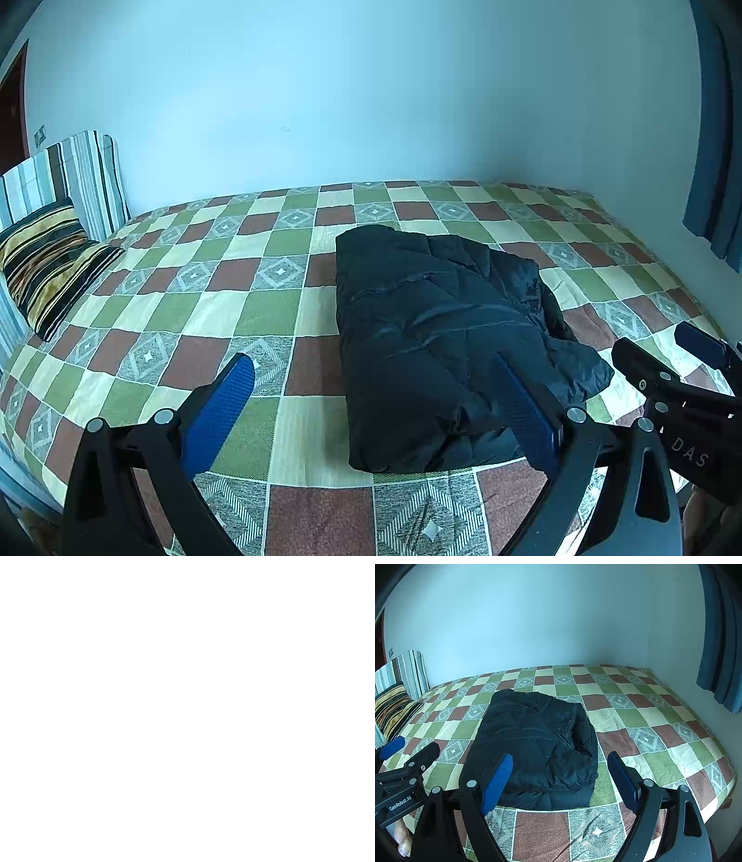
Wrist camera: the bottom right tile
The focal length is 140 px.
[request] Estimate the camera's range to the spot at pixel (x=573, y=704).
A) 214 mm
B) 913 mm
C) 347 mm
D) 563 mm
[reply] C)
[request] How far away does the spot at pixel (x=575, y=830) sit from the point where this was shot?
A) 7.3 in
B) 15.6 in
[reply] A)
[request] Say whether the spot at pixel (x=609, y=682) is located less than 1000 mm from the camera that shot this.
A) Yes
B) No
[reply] A)
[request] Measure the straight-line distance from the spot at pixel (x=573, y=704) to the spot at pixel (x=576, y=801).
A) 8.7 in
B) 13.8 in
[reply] A)
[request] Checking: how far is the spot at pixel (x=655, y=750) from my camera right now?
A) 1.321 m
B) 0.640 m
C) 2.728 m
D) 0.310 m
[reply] D)
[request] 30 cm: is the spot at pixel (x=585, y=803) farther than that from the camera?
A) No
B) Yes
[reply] A)
